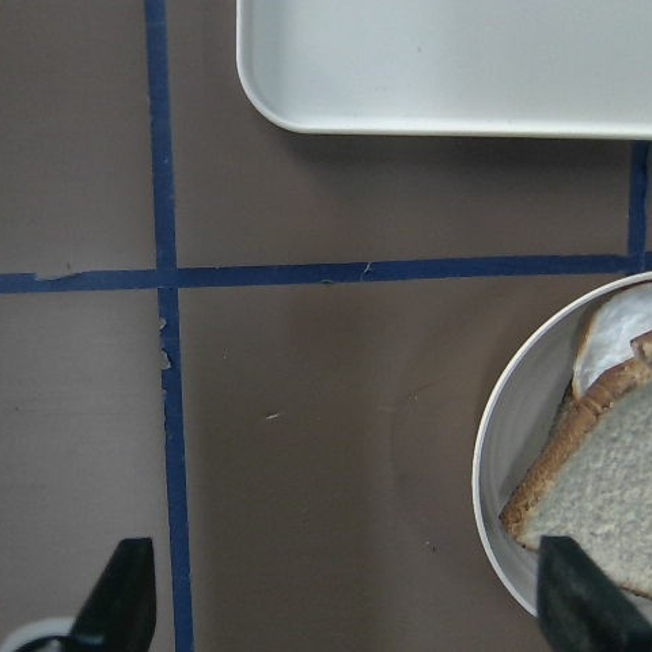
the on-screen vertical direction for getting the bread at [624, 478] to the dark brown crust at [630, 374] is up
The gripper is, relative to the dark brown crust in this image, on the left.
For the bread to line up with the gripper, a person would need to move it in this view to the left.
